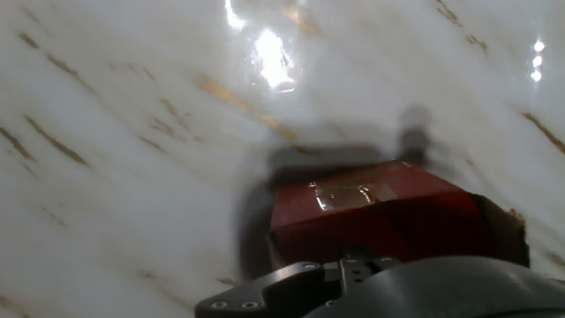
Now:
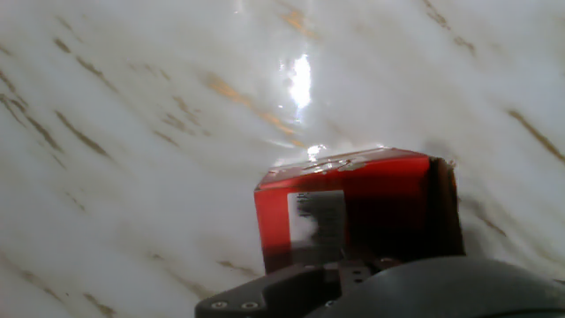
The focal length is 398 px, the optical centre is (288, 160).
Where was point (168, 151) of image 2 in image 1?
[155, 159]
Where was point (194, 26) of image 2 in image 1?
[182, 20]
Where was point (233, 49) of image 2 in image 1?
[226, 47]
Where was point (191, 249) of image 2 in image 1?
[183, 264]
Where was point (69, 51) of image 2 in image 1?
[38, 47]
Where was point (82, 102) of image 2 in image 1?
[56, 106]
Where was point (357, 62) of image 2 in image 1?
[362, 61]
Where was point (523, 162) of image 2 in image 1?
[533, 168]
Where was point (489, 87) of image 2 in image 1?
[502, 89]
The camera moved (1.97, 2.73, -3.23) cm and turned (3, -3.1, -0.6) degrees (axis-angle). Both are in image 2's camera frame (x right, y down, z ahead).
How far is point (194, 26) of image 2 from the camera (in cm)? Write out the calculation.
In image 1: (182, 20)
Lens distortion: small
Without the rotation = (182, 20) rotated by (-3, 3.1, 0.6) degrees = (208, 44)
Shift in y = 44 - 26 = 18 px
Pixels from centre = 44 - 160 = -116 px
Depth = (focal length * move down - pixels from centre * move ahead) / shift = (398 * 2.73 - (-116) * (-3.23)) / 18 = (1086.54 - 374.68) / 18 = 711.86 / 18 = 39.5 cm
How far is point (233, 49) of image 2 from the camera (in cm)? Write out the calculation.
In image 1: (226, 47)
Lens distortion: small
Without the rotation = (226, 47) rotated by (-3, 3.1, 0.6) degrees = (250, 69)
Shift in y = 69 - 49 = 20 px
Pixels from centre = 69 - 160 = -91 px
Depth = (focal length * move down - pixels from centre * move ahead) / shift = (398 * 2.73 - (-91) * (-3.23)) / 20 = (1086.54 - 293.93) / 20 = 792.61 / 20 = 39.6 cm
